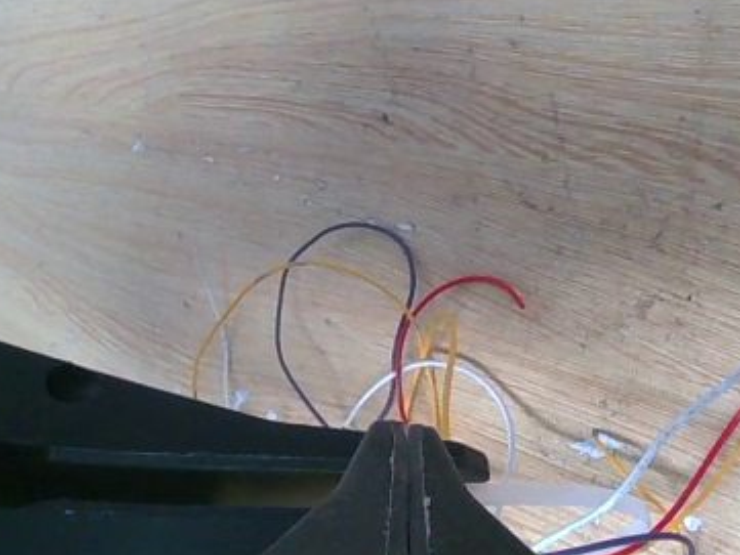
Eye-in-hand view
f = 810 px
Not the pixel distance, the real one: how far is the surface at (x=613, y=496) from the surface at (x=423, y=332)?
Estimated: 90 millimetres.

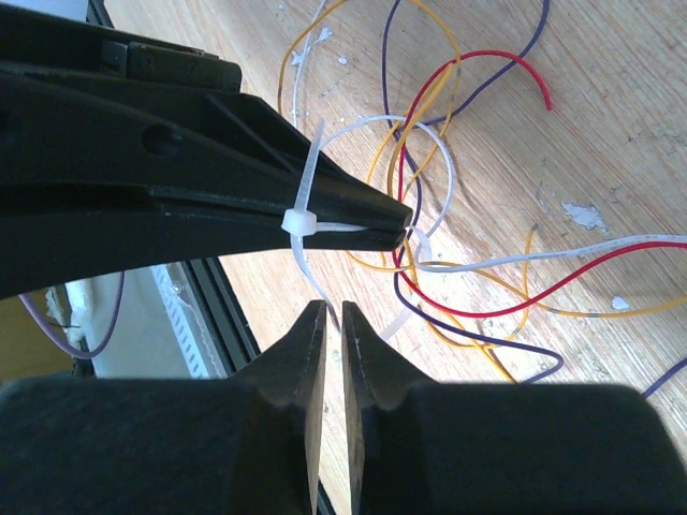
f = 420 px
Not the pixel distance, the real one: how far is the surface at (x=300, y=48) from the surface at (x=96, y=255)?
Estimated: 214 millimetres.

